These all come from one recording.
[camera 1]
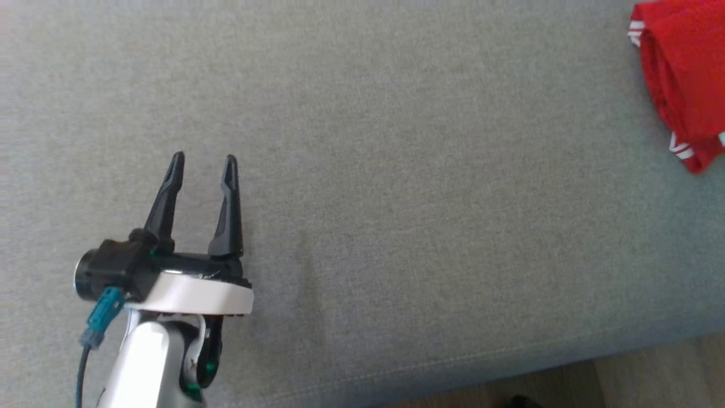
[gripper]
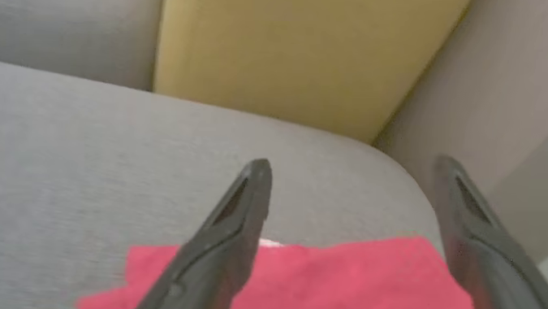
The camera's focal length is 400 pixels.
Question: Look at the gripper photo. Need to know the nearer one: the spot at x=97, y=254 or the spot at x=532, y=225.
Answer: spot at x=97, y=254

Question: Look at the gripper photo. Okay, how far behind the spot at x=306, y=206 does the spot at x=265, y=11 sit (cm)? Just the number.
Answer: 7.5

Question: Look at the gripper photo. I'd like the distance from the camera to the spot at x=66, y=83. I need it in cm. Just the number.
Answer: 34.8

